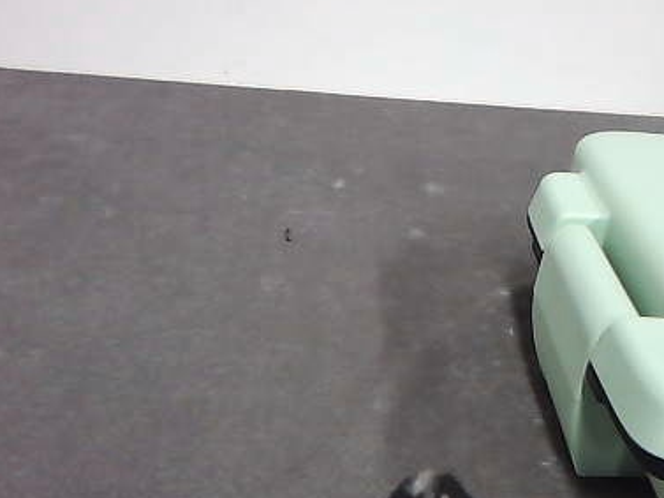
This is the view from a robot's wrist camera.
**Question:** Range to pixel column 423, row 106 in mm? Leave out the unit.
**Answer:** 693

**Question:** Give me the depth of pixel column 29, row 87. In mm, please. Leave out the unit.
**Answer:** 674

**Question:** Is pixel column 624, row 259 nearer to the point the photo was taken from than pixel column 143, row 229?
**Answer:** yes

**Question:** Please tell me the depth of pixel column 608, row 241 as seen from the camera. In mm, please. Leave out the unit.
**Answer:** 315

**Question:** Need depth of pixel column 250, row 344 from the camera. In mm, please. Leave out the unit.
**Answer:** 368

